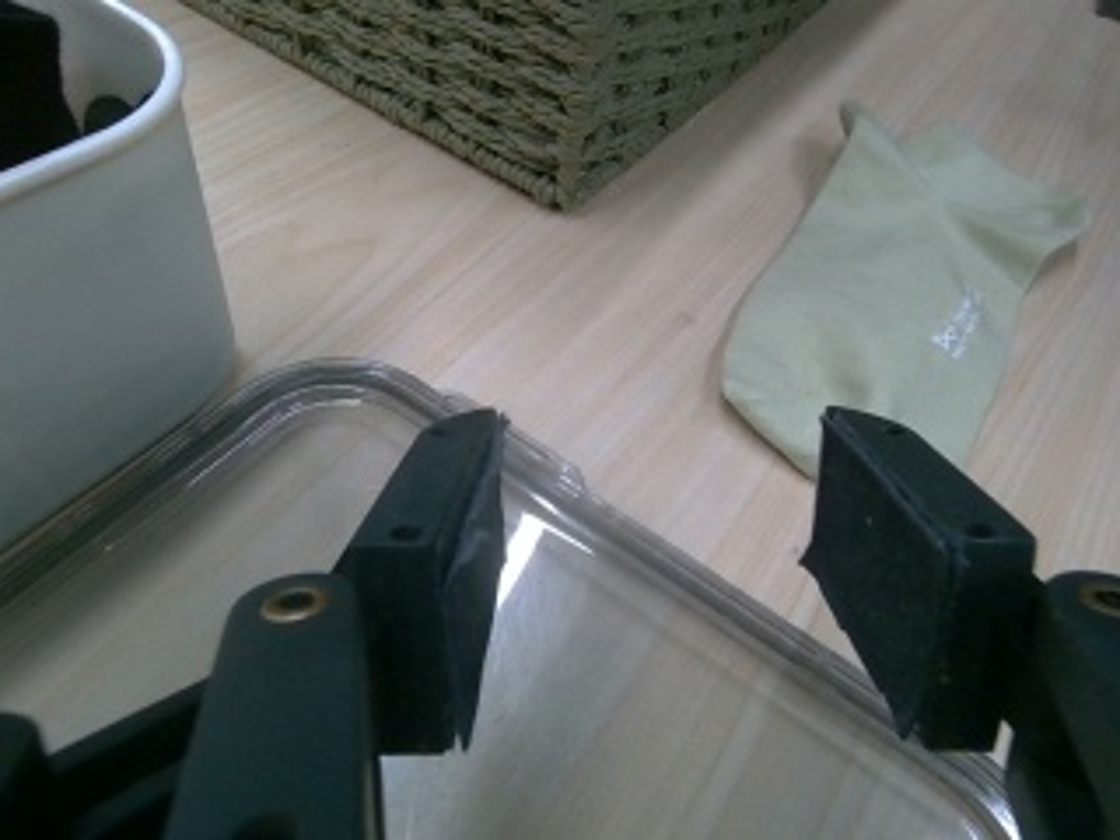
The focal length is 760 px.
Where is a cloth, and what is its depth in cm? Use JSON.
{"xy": [873, 323], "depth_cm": 22.9}
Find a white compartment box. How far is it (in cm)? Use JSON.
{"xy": [40, 323], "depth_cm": 12.5}
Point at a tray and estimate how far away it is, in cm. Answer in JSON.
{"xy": [677, 726], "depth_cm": 15.0}
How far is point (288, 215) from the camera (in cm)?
22.2
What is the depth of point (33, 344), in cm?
12.7
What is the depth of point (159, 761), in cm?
6.5
